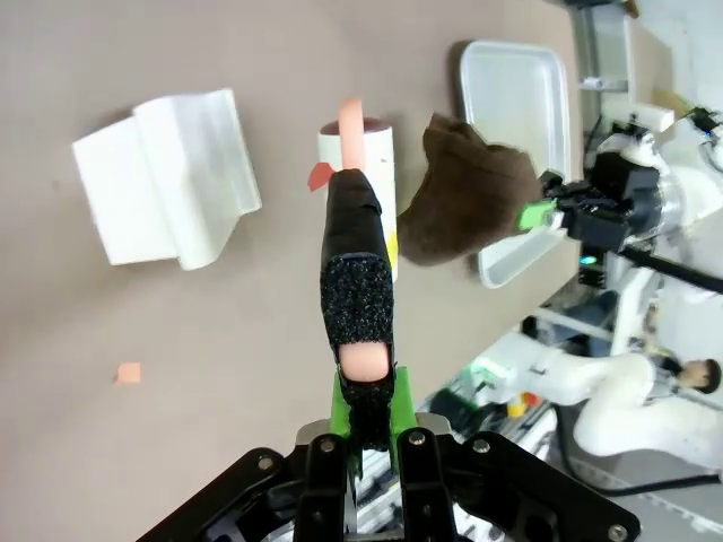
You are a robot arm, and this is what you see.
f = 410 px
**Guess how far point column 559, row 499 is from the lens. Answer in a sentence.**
The camera is separated from point column 559, row 499 by 82 mm.

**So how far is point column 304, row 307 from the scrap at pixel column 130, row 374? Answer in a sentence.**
Point column 304, row 307 and the scrap at pixel column 130, row 374 are 185 mm apart.

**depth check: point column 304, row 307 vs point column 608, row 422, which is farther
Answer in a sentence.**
Of point column 304, row 307 and point column 608, row 422, the more remote from the camera is point column 608, row 422.

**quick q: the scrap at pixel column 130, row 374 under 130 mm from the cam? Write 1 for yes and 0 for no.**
0

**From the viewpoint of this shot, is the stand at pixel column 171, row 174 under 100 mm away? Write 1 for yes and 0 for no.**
0

